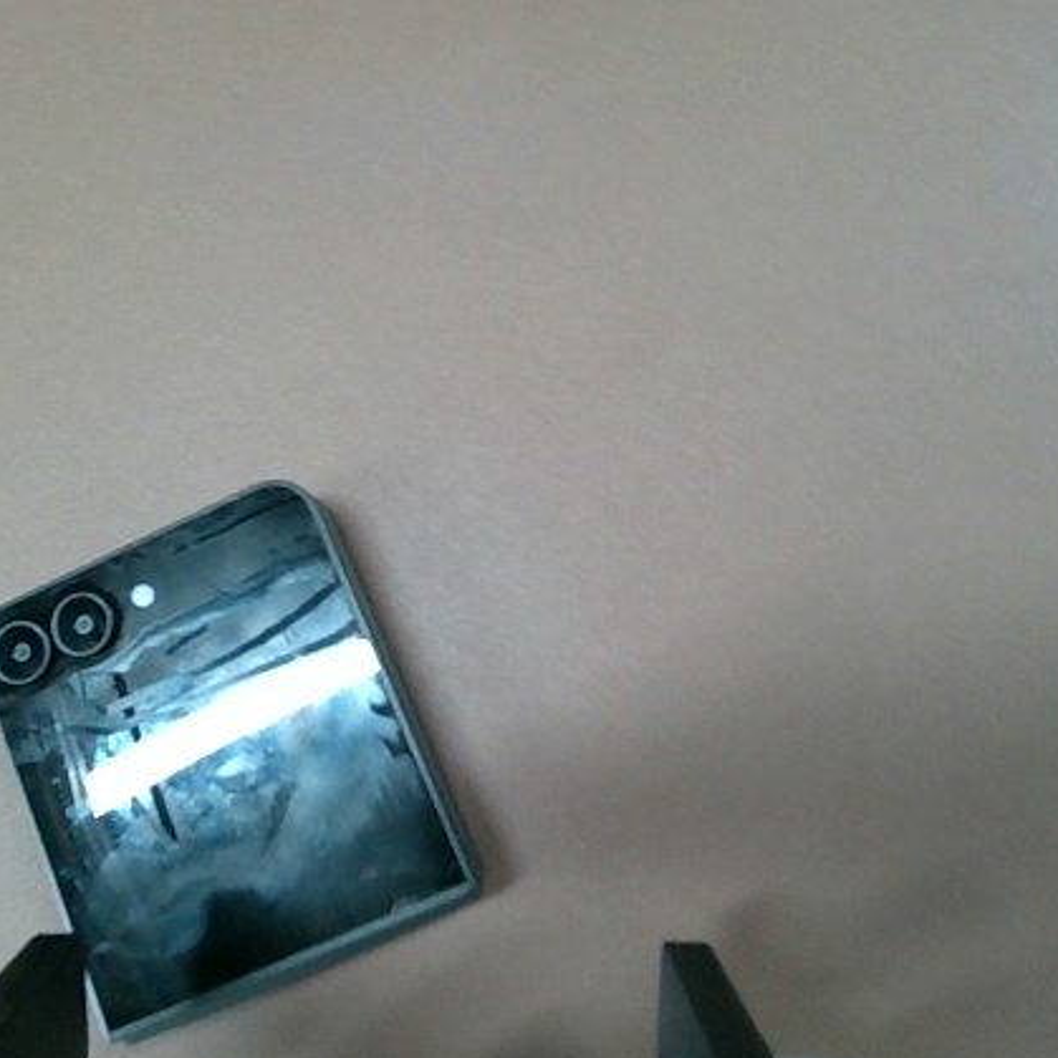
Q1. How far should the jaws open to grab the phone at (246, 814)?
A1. 2.8 in

